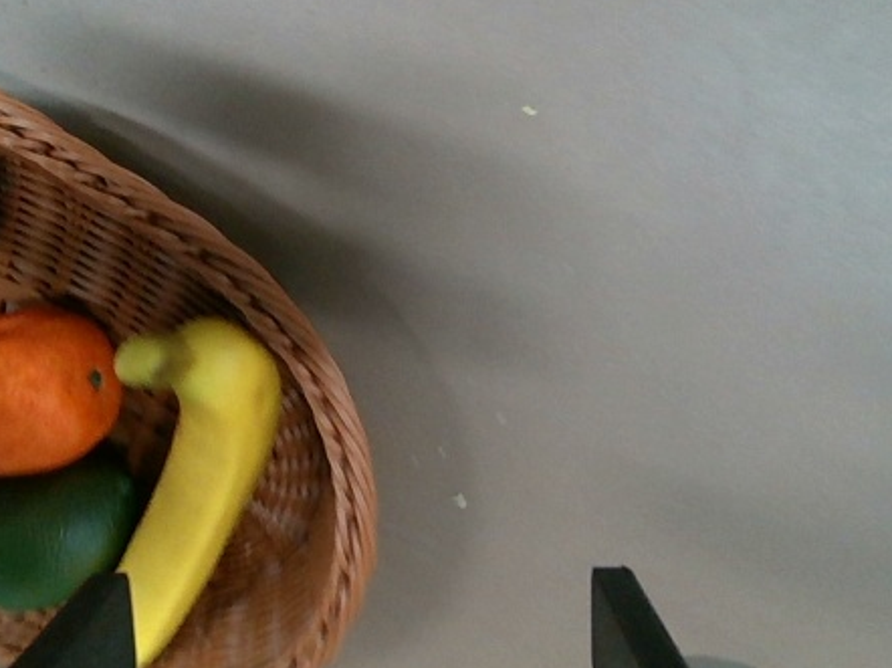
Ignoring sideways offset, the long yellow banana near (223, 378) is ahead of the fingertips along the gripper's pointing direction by 120mm.
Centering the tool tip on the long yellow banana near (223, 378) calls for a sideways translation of 57mm to the left.
